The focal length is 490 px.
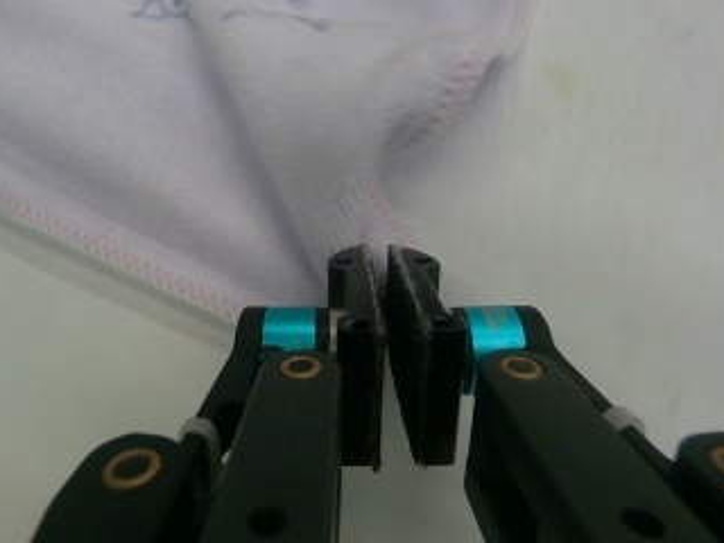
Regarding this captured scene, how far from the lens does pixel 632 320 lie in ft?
0.372

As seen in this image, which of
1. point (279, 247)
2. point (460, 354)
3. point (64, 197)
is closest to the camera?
point (460, 354)

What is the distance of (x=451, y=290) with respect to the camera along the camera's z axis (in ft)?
0.384

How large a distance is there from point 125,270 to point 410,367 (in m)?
0.071

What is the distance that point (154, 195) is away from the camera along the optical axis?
4.38 inches

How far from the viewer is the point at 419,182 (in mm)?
125

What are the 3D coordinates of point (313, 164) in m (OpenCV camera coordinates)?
(-0.011, -0.024, 0.107)

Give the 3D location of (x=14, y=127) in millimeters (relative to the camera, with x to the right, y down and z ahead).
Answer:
(-100, -42, 134)

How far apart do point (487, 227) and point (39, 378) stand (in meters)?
0.114

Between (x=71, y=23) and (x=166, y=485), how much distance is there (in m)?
0.154

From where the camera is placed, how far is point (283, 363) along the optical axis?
7.0cm

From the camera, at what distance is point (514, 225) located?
121mm

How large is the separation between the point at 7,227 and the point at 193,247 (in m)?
0.062

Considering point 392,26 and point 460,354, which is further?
point 392,26

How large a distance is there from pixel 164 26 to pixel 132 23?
0.012 m

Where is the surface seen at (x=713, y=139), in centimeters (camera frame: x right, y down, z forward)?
(8.6, -3.3, 12.7)

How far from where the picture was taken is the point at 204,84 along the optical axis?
0.420ft

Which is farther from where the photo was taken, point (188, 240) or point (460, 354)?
point (188, 240)

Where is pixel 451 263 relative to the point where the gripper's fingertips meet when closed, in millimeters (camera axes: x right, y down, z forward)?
(20, -8, 6)

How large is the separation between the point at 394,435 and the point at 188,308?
52mm

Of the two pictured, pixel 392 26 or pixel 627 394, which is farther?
pixel 392 26

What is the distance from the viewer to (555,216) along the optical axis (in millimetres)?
122

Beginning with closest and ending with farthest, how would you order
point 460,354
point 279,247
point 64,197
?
point 460,354, point 279,247, point 64,197

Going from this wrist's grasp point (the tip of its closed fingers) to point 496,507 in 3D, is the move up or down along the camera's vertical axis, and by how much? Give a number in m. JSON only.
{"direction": "down", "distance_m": 0.026}

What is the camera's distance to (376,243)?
10.1cm

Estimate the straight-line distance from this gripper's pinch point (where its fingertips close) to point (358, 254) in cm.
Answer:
1.9

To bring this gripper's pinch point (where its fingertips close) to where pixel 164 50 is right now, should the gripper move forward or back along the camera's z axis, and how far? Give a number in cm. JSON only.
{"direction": "forward", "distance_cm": 2.5}
